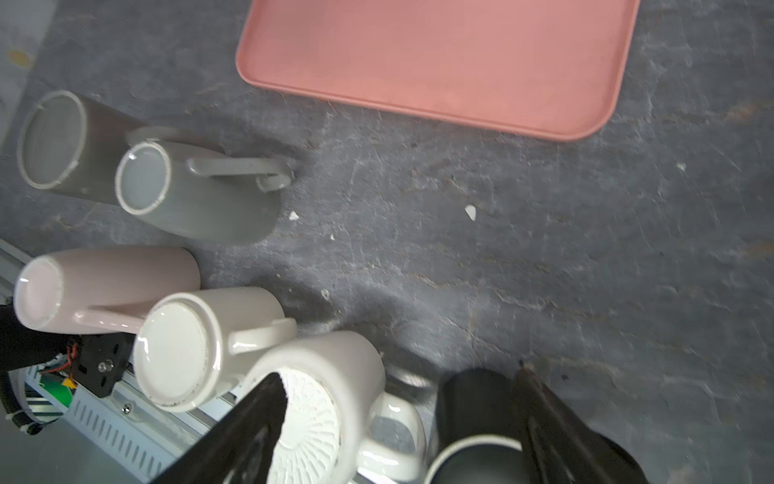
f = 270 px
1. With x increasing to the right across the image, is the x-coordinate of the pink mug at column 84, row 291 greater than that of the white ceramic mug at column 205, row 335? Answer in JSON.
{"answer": "no"}
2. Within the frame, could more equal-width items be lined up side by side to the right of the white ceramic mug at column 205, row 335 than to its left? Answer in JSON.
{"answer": "yes"}
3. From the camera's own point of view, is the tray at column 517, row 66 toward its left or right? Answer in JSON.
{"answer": "right"}
